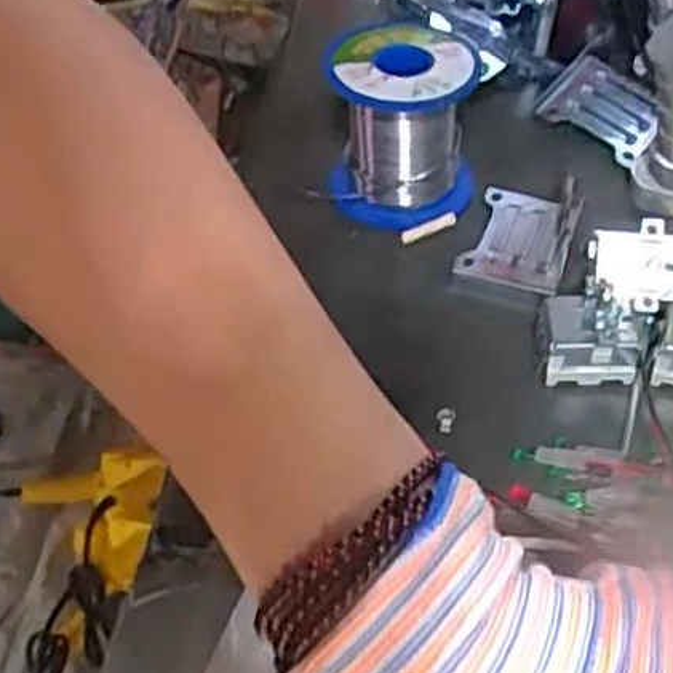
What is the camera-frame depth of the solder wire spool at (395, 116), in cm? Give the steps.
Opposite edges: (400, 23), (400, 235)
Physical size across the view ≈ 9.5 cm
Apparent size = 235 − 23 = 212 px
Focal length ≈ 940 px
Depth = focal length × physical size / apparent size = 940 × 9.5 / 212 = 42.1 cm
